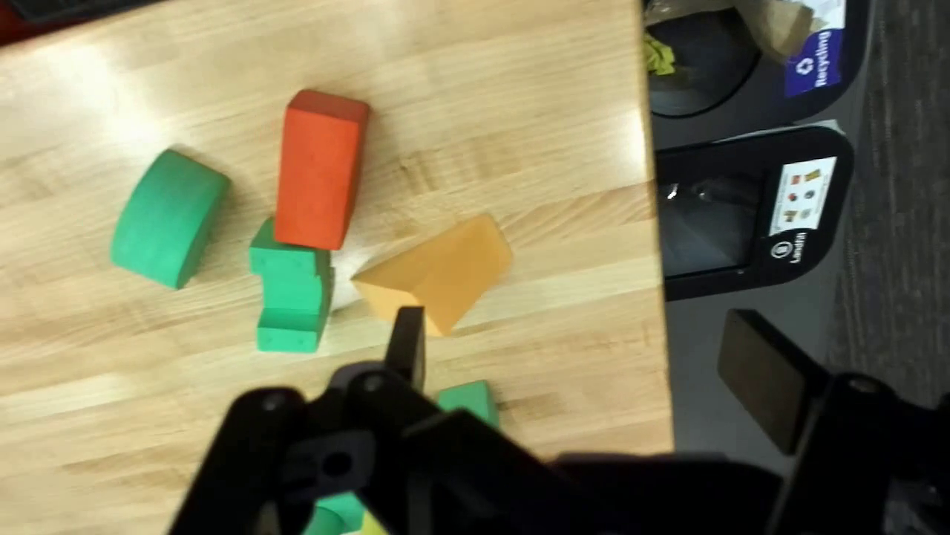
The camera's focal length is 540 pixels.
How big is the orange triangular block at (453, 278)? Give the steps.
Physical size ≈ 9.6 cm
Edge pixels: (379, 315), (510, 251)
Apparent size = sqrt((510 - 379)^2 + (315 - 251)^2) = 146 px
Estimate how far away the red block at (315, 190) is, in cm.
28.6
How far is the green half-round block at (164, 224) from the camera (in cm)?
30.0
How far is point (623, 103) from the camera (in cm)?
30.6
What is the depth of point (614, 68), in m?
0.296
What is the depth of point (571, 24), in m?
0.284
